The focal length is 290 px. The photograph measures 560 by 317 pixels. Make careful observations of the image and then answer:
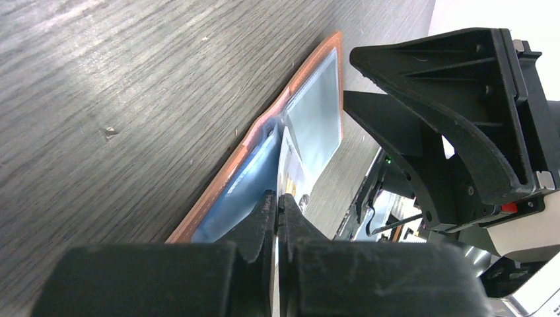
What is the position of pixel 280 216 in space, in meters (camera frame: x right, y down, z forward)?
(0.000, 0.021, 0.106)

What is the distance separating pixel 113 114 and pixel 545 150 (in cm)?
18.5

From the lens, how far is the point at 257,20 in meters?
0.119

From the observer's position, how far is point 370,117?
21.6 centimetres

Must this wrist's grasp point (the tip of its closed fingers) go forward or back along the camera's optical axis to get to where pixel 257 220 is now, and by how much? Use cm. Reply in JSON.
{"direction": "back", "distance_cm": 5.3}

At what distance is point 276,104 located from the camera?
0.485ft

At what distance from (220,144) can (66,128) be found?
0.060m

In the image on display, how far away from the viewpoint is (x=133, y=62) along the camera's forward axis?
0.081 metres

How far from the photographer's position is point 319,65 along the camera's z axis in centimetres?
16.7

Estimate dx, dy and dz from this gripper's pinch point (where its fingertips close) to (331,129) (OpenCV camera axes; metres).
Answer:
(0.041, -0.040, 0.061)

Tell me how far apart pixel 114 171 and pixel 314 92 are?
11.8 cm

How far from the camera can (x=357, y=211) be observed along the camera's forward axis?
1.444 ft

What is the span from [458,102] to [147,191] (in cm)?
16.3

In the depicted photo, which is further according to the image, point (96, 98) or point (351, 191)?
point (351, 191)

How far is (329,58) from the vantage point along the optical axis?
171 mm

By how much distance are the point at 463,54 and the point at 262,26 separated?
129 millimetres

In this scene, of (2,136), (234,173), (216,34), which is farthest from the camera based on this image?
(234,173)

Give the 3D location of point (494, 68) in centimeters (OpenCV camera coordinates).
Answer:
(11.7, -5.0, 15.4)

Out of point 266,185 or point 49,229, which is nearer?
point 49,229

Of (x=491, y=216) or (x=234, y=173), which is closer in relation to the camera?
(x=234, y=173)

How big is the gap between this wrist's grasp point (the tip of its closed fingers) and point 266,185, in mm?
6

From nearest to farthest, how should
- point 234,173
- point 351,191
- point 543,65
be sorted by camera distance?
point 234,173, point 351,191, point 543,65

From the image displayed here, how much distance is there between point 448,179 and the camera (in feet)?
0.641

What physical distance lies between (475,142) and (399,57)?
7.0cm

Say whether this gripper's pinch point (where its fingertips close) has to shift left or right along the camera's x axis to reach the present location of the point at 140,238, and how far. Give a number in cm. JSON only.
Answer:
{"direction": "left", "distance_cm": 4.8}

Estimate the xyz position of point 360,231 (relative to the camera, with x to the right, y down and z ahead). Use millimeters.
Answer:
(136, 120, 480)

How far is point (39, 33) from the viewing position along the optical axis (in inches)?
2.41
